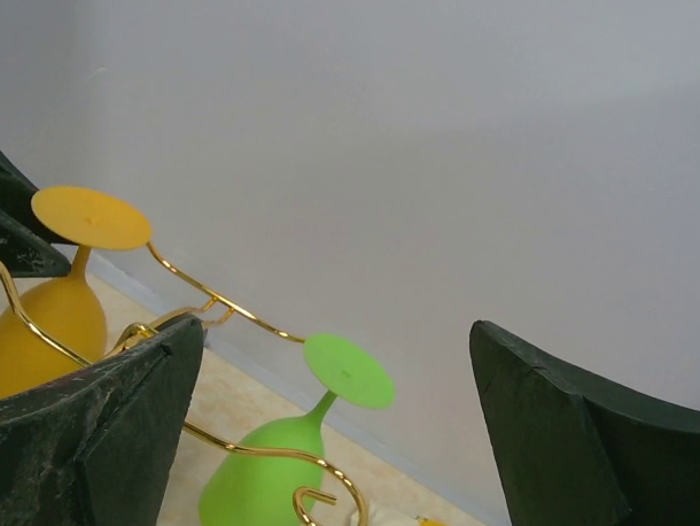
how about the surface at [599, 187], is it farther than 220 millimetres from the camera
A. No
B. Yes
B. Yes
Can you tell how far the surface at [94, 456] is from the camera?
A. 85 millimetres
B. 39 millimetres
A. 85 millimetres
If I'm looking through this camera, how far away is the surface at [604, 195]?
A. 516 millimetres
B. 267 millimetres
A. 516 millimetres
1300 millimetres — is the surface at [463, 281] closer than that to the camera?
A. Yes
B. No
A. Yes
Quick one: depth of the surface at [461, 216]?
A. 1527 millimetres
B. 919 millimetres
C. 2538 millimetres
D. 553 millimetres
D. 553 millimetres
